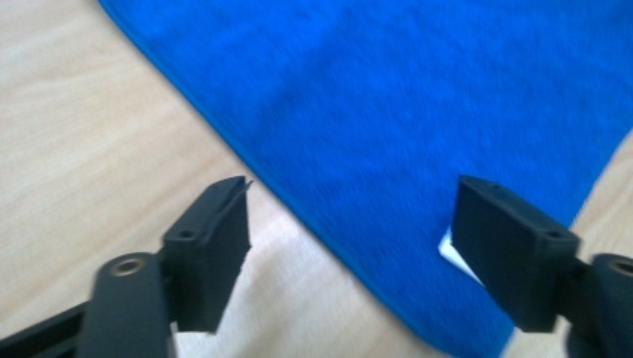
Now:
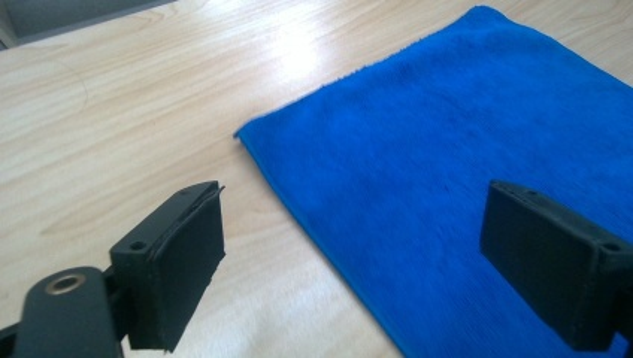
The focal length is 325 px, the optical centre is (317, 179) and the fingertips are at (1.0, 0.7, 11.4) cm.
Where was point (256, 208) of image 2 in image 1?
[99, 49]
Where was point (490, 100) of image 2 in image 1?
out of view
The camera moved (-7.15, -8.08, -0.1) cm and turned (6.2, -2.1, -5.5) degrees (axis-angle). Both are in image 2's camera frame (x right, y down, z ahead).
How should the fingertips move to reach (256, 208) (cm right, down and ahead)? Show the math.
Same point in image 1: (99, 49)
Lens distortion: small
With the camera's turn undone = (99, 49) rotated by (-6.2, 2.1, 5.5) degrees = (135, 72)
Parallax in y = 72 − 208 = -136 px
Pixels from centre = 72 − 179 = -107 px
Depth = (focal length × move down − pixels from centre × move ahead) / parallax = (325 × (-8.08) − (-107) × (-0.1)) / (-136) = (-2626 − 10.7) / (-136) = -2636.7 / (-136) = 19.4 cm
Right of the camera = (x − centre x) × depth / focal length = (256 − 317) × 19.4 / 325 = -3.6 cm
Down from the camera = (y − centre y) × depth / focal length = (208 − 179) × 19.4 / 325 = 1.7 cm
Offset = (right, down, depth) − fingertips = (-3.6, 1.7, 19.4) − (1.0, 0.7, 11.4) = (-4.6, 1.0, 8.0) cm
Between the fingers? no
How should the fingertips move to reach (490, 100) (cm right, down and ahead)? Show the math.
Same point in image 1: out of view, so can't triangulate
Depth ≈ 25.2 cm
Right of the camera ≈ 13.6 cm
Down from the camera ≈ -6.1 cm
Offset = (right, down, depth) − fingertips = (13.6, -6.1, 25.2) − (1.0, 0.7, 11.4) = (12.6, -6.8, 13.8) cm
Between the fingers? no
